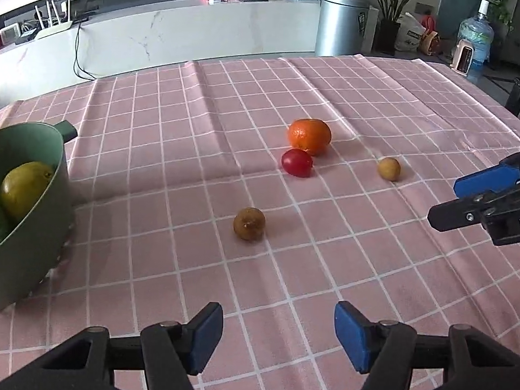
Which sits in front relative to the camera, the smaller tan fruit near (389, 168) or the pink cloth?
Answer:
pink cloth
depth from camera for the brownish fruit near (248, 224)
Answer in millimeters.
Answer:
271
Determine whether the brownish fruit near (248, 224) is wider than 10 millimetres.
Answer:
yep
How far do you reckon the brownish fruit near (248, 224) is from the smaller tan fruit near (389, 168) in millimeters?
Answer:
171
